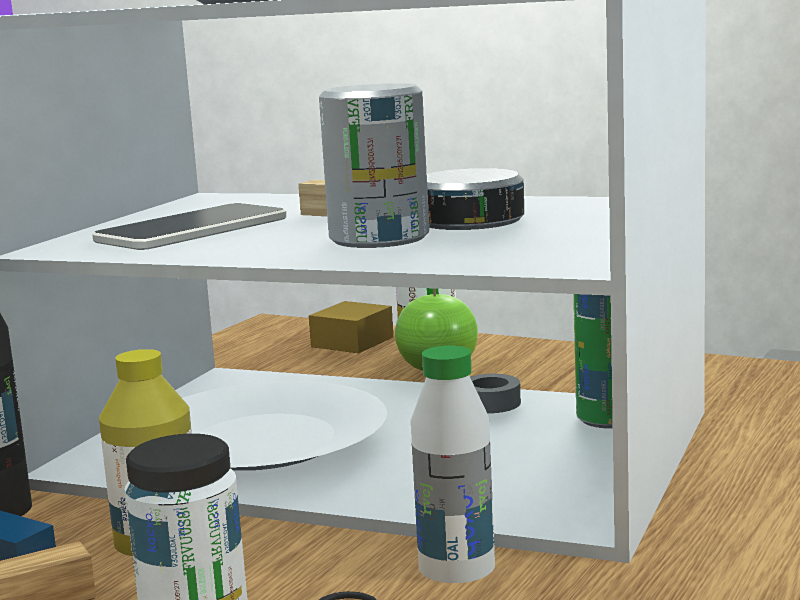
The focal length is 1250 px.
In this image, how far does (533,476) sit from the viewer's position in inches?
35.91

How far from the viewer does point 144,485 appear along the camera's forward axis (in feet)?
2.31

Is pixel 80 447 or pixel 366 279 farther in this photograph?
pixel 80 447

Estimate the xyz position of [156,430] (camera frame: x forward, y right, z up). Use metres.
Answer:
(0.818, -0.160, -0.086)

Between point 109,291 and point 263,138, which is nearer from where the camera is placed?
point 109,291

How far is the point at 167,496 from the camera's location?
701 millimetres

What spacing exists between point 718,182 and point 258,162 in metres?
1.31

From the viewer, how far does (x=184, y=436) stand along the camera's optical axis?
2.450 feet

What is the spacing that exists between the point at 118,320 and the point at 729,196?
2777mm

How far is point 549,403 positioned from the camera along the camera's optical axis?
1069 millimetres

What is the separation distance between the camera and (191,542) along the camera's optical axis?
0.71 meters

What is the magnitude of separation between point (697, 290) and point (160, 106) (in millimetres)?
500

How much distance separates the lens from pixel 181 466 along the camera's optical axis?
27.51 inches

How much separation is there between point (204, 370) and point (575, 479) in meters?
0.45

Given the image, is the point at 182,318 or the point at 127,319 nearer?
the point at 127,319

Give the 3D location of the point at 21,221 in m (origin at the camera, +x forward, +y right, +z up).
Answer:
(0.956, -0.290, 0.060)

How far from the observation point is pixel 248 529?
0.87 m
